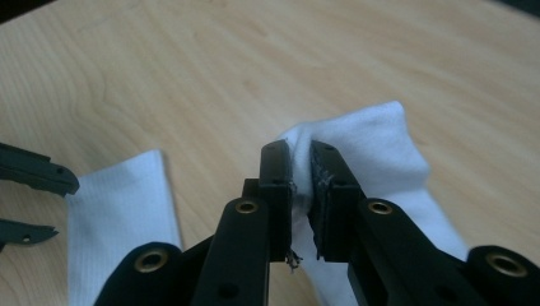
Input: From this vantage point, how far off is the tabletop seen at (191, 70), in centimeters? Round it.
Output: 26 centimeters
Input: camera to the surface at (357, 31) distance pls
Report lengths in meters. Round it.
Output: 0.27 meters
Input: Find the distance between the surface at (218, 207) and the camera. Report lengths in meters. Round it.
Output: 0.19 meters
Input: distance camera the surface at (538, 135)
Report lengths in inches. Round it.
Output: 8 inches
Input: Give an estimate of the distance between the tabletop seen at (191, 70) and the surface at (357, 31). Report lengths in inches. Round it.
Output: 6 inches
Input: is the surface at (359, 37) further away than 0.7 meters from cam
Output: no
